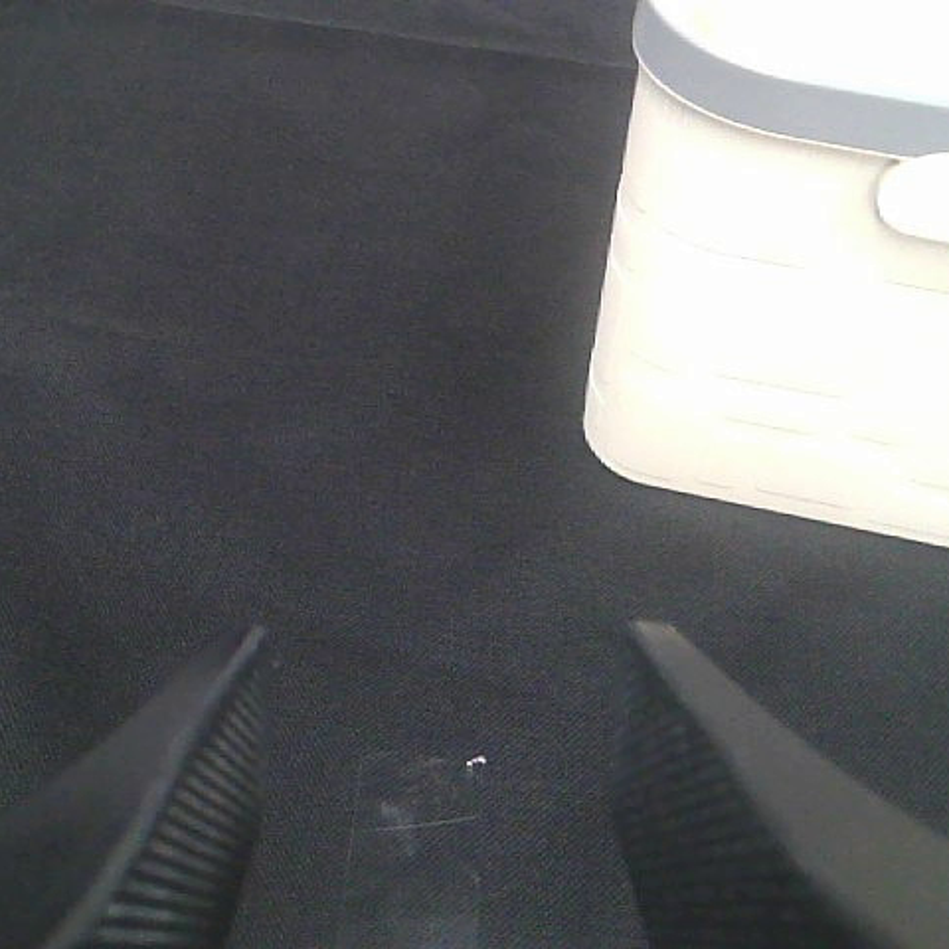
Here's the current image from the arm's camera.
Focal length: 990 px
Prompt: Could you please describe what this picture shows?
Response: A gripper's two dark, ridged fingers are open above a black fabric surface, with a white container with a grey rim partly in view at the upper right.

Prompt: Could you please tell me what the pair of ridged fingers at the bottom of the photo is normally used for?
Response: Gripping and picking up objects

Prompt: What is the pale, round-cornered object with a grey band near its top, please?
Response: A white container or bin

Prompt: How far the fingers are from the white bin near <835, 354>? Roughly is fine. Don't use digits.
Response: two hundred seventy millimetres

